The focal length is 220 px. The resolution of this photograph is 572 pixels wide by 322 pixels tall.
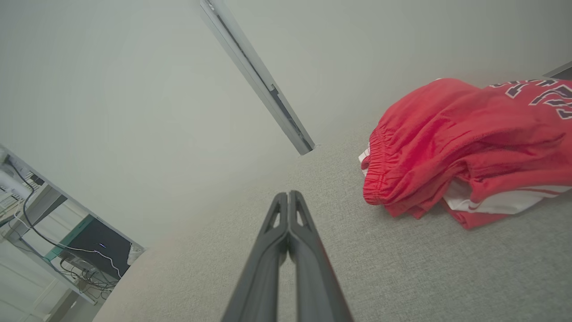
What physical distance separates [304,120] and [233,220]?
0.462m

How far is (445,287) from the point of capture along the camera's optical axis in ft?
0.578

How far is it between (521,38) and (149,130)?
1233 millimetres

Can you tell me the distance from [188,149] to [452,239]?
846 millimetres

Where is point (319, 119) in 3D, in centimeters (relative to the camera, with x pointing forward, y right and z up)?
(76.6, 11.9, 21.3)

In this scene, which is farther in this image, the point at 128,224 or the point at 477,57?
the point at 128,224

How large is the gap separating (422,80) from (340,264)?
2.291 feet

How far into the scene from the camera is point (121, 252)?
5.119ft

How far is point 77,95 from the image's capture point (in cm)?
74.0

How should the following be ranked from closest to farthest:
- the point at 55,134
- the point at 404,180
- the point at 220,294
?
the point at 404,180
the point at 220,294
the point at 55,134

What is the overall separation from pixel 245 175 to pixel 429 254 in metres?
0.756

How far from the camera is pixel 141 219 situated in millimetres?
1039

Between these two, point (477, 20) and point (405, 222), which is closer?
point (405, 222)

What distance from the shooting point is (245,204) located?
19.37 inches

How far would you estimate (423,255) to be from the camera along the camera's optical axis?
201 mm

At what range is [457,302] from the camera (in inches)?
6.50

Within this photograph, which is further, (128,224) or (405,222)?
(128,224)

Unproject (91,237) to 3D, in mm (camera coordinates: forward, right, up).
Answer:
(1490, -1340, -394)

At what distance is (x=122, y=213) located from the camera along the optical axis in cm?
102.4

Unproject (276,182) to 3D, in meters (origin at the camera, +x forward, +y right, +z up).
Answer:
(0.483, -0.019, -0.005)

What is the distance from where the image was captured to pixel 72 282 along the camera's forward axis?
1512 millimetres

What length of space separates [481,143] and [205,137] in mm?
793

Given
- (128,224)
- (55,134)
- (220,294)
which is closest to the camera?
(220,294)
